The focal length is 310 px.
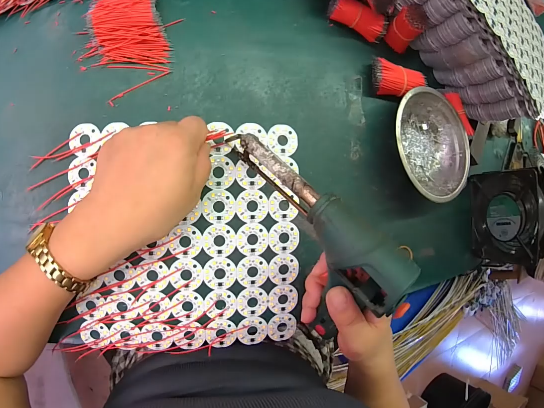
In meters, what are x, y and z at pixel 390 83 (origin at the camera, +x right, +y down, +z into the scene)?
(0.136, -0.130, 0.305)

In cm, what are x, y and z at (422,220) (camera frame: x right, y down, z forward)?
(19.0, 2.2, 35.2)

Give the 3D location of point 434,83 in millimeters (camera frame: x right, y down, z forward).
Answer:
(237, -164, 367)

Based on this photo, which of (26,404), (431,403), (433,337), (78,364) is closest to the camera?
(26,404)

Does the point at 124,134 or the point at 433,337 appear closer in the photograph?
the point at 124,134

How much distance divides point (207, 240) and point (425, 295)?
3.412 feet

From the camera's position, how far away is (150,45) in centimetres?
24.3

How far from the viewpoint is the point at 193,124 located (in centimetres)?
22.0

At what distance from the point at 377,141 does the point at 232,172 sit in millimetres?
168

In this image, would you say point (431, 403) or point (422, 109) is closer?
point (422, 109)

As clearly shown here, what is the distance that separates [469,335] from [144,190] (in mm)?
2131

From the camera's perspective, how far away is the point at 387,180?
1.085 ft

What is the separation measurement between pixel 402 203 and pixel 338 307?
0.604 feet

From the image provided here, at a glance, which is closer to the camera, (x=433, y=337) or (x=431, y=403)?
(x=433, y=337)

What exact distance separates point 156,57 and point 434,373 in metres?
1.97

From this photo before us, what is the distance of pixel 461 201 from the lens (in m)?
0.38

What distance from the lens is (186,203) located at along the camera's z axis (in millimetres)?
206

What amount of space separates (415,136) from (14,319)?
1.459ft

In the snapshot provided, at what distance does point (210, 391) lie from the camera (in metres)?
0.23

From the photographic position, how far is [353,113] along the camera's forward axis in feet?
1.03

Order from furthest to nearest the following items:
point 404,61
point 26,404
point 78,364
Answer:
point 78,364
point 404,61
point 26,404

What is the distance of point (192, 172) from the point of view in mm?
209

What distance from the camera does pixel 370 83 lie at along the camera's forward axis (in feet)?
1.06
